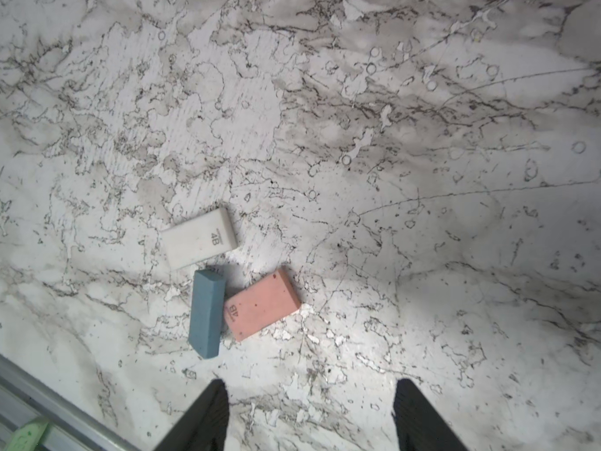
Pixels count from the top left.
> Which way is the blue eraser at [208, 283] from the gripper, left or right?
Pretty sure it's left.
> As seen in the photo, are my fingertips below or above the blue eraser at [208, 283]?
The fingertips appear below the blue eraser at [208, 283] in the photo.
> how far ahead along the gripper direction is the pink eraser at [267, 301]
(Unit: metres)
I'd say 0.08 m.
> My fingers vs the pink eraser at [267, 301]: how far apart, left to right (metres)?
Looks like 0.03 m to the left.
